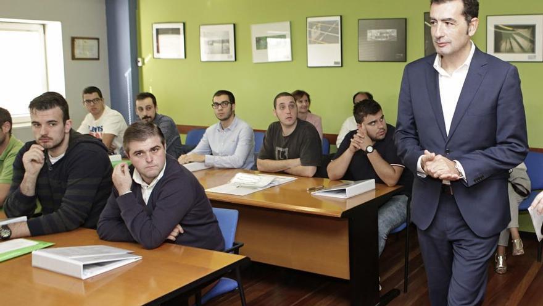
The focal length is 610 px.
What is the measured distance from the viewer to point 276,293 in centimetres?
430

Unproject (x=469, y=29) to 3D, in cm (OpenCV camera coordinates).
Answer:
(79, -49, 241)

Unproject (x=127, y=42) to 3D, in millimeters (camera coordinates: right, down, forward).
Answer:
(-1928, -1469, 8102)

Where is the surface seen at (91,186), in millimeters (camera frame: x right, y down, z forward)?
(-958, 178, 3227)

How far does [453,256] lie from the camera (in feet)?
8.61

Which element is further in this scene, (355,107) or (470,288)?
(355,107)

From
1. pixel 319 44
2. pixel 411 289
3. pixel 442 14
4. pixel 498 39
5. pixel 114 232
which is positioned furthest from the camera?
pixel 319 44

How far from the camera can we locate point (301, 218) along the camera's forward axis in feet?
13.4

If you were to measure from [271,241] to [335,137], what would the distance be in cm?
266

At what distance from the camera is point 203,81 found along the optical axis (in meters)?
7.82

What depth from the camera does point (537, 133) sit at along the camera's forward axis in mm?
5504

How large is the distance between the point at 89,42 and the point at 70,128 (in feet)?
16.2

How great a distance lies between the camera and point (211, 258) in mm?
2543

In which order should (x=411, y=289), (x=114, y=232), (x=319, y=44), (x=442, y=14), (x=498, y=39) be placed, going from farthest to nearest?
(x=319, y=44) → (x=498, y=39) → (x=411, y=289) → (x=114, y=232) → (x=442, y=14)

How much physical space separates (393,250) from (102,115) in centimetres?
348

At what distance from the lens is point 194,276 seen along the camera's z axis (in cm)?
233

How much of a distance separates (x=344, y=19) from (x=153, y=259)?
4530 mm

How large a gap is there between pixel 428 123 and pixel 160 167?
127 cm

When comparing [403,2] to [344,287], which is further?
[403,2]

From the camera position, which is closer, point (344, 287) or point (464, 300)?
point (464, 300)

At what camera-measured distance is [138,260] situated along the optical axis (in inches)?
100

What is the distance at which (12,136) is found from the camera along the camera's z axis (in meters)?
4.18

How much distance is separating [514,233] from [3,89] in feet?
19.4
